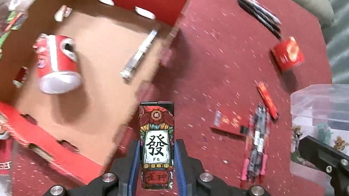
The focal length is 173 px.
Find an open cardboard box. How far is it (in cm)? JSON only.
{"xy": [93, 51], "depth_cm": 27.5}
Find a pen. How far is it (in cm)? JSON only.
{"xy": [139, 54], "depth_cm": 27.4}
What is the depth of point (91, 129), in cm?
25.0
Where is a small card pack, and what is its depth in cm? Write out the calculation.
Pixel: (157, 143)
Endpoints: (139, 145), (173, 145)
Apparent size = 173 - 139 = 34 px
Actual size ≈ 2.4 cm
Depth = focal length · actual size / apparent size = 173 · 2.4 / 34 = 12.2 cm
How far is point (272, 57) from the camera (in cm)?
31.1
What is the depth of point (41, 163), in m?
0.23
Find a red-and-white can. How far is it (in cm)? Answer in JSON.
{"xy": [56, 65], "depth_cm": 19.8}
